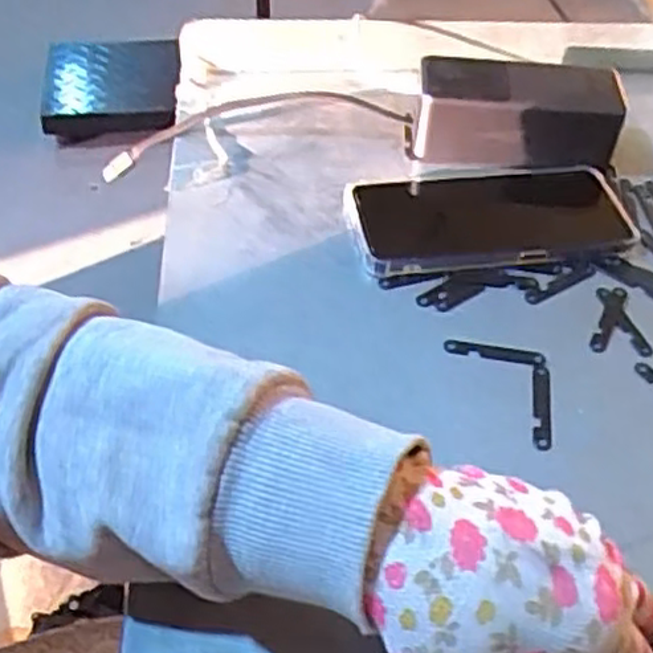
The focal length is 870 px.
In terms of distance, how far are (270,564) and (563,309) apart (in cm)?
25.6

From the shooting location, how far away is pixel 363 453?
11.20 inches

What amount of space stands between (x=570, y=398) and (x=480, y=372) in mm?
46

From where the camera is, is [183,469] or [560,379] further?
[560,379]

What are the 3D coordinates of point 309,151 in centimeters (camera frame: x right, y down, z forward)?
(-1.1, -11.5, 56.4)

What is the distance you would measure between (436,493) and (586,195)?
0.333 meters

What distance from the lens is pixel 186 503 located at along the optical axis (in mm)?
287

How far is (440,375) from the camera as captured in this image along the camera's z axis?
441 millimetres

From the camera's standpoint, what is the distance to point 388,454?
0.284m

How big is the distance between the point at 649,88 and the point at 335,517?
48.5 centimetres

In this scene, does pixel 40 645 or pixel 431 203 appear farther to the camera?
pixel 431 203

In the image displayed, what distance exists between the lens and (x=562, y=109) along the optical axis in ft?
1.759

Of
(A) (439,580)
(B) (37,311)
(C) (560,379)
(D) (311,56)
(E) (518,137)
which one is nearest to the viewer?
(A) (439,580)

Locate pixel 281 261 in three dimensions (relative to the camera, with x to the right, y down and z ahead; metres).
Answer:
(-0.026, -0.037, 0.493)

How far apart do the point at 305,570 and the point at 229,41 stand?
43.3cm

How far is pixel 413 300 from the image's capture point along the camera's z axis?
477 mm

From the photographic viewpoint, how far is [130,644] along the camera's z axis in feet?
1.127

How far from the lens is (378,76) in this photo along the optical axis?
619 millimetres

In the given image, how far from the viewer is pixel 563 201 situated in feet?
1.870

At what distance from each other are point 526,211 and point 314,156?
0.148m

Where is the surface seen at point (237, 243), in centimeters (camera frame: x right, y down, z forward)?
(-5.2, -4.9, 50.3)

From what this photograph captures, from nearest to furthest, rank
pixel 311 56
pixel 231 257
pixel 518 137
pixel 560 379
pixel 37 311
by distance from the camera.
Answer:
pixel 37 311, pixel 560 379, pixel 231 257, pixel 518 137, pixel 311 56

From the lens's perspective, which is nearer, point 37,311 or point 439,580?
point 439,580
